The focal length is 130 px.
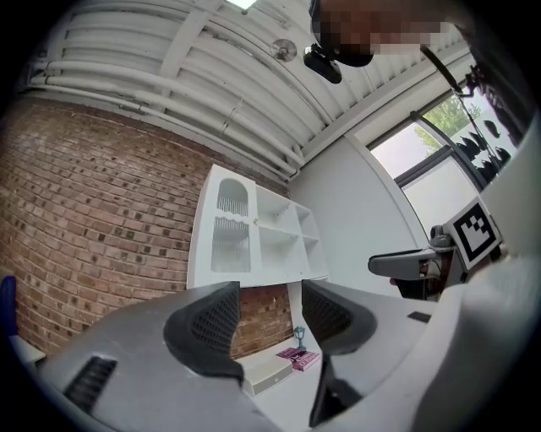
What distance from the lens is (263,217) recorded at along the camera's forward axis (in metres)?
1.134

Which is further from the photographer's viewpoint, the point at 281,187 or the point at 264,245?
the point at 281,187

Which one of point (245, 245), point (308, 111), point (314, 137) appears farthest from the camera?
point (314, 137)

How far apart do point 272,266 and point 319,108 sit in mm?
1819

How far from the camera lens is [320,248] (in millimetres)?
1091

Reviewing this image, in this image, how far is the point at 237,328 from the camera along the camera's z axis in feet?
2.038

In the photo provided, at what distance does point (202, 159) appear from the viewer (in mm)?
1055

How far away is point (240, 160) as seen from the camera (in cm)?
143.2

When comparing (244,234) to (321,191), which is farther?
(321,191)

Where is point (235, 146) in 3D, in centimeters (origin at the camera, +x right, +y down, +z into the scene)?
(-38.1, -73.0, 121.8)

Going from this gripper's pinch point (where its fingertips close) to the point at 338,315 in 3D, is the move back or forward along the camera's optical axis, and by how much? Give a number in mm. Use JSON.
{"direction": "back", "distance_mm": 45}

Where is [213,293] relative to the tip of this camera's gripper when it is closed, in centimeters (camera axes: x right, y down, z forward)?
(-5.2, 0.6, -2.7)

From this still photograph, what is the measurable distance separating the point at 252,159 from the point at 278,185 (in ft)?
1.881

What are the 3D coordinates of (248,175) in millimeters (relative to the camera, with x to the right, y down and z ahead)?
(-261, -457, 1417)

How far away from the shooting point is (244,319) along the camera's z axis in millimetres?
678

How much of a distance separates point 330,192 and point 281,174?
2.198 ft

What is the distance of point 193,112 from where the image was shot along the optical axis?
826mm

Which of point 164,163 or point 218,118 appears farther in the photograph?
point 218,118

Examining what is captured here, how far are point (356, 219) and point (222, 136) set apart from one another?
1529mm

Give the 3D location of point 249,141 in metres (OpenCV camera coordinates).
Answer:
(-0.222, -0.758, 1.180)

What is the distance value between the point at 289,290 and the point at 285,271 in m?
0.155

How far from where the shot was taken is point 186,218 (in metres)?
0.747

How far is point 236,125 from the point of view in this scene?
3.628 ft

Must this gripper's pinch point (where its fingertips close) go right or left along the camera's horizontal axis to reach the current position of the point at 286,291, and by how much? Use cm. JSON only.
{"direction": "right", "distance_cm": 11.8}

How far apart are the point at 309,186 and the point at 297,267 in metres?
1.096

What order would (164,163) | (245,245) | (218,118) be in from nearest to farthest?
(245,245) → (164,163) → (218,118)

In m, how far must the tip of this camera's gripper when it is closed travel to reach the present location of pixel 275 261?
0.919
